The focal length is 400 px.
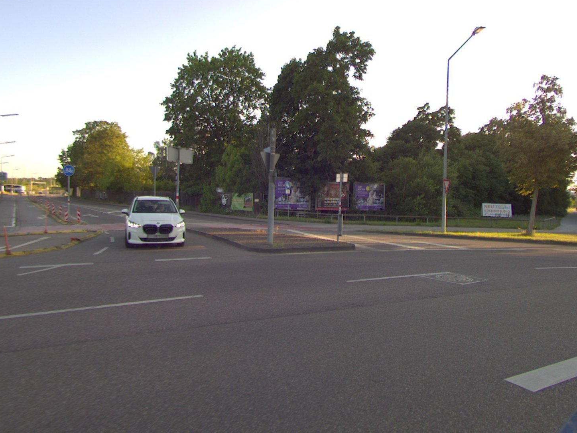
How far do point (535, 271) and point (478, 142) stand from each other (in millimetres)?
57894

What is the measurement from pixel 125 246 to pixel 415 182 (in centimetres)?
3078

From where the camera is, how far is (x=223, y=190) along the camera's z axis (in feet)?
125

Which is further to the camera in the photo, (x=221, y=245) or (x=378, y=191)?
(x=378, y=191)

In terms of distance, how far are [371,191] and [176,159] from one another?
2200 centimetres

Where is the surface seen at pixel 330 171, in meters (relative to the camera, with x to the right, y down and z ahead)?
(3.65, -3.79, 34.41)

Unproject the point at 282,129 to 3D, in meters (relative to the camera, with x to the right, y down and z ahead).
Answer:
(-0.49, -7.33, 34.69)

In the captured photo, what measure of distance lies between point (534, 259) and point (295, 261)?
716cm

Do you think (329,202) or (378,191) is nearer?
(329,202)

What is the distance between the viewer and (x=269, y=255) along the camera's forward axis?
443 inches

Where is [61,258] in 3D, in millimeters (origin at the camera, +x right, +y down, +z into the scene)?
(-5677, 996, 9789)

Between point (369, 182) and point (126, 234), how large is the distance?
29.3 metres

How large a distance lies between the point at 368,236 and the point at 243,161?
2270 cm

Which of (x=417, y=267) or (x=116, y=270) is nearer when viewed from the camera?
(x=116, y=270)

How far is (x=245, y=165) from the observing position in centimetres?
3940

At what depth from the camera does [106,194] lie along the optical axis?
221 ft

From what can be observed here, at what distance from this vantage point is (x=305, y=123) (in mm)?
31370

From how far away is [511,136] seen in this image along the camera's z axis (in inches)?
847

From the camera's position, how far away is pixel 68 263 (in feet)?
29.6

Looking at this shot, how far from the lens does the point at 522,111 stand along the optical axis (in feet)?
73.8

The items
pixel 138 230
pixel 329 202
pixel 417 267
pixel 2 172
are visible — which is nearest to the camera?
pixel 417 267

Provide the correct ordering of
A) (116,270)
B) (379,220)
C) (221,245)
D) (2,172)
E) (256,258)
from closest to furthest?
(116,270)
(256,258)
(221,245)
(379,220)
(2,172)

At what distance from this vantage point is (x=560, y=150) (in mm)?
22541
